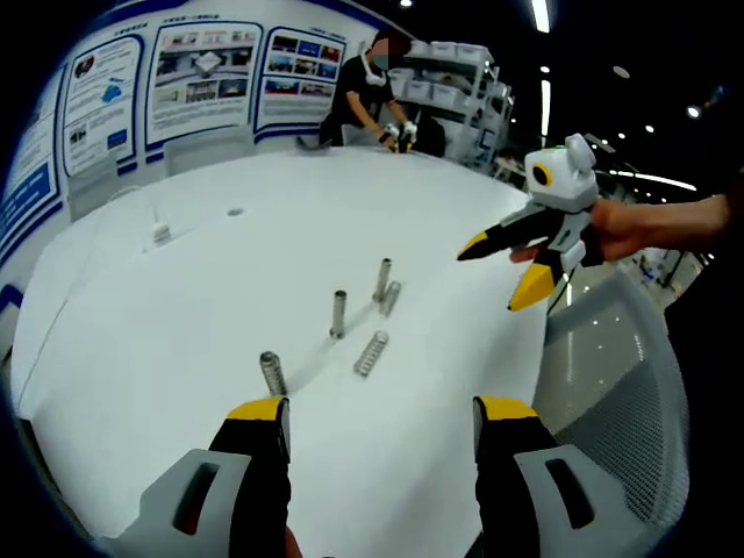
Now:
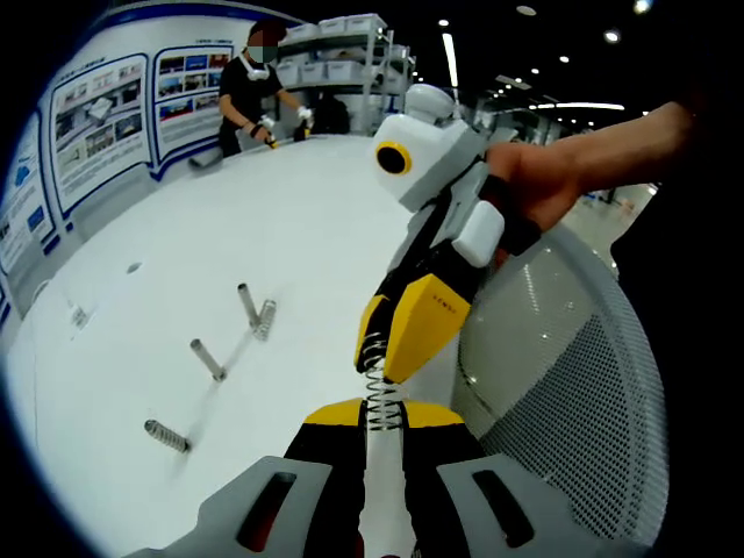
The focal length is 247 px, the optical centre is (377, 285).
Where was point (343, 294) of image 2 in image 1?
[456, 298]
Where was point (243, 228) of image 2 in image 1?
[360, 215]
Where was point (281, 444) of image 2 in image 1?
[393, 408]
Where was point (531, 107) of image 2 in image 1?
[612, 172]
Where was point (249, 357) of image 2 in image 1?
[370, 325]
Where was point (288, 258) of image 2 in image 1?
[407, 254]
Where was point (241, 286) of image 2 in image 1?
[385, 260]
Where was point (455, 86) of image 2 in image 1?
[544, 135]
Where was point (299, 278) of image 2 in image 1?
[418, 273]
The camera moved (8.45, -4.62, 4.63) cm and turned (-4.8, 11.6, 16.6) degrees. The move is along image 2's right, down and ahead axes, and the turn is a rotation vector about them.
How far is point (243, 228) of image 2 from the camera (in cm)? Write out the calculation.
In image 1: (360, 215)
Lens distortion: too large to triangulate
Depth ≈ 43.3 cm
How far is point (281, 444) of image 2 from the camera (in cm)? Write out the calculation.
In image 1: (393, 408)
Lens distortion: too large to triangulate
Depth ≈ 17.1 cm
